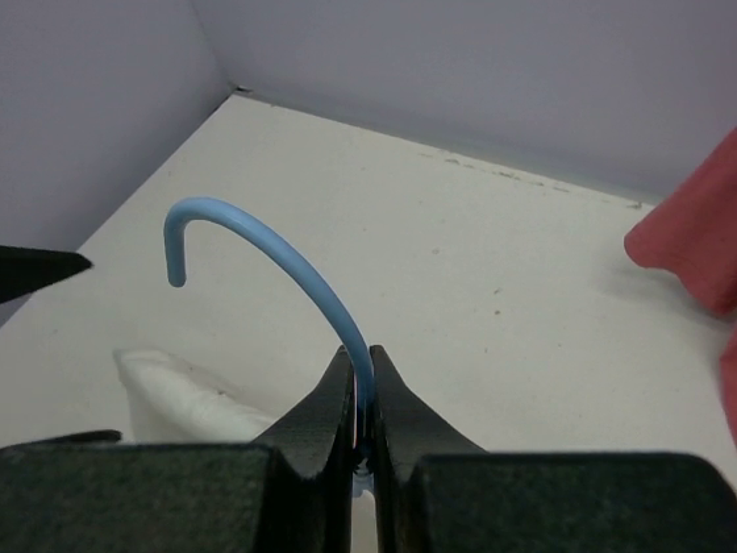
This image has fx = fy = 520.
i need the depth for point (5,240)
~69.1 cm

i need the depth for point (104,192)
~79.4 cm

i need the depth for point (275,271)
~64.8 cm

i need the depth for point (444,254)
~61.8 cm

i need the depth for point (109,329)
~64.0 cm

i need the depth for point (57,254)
~25.5 cm

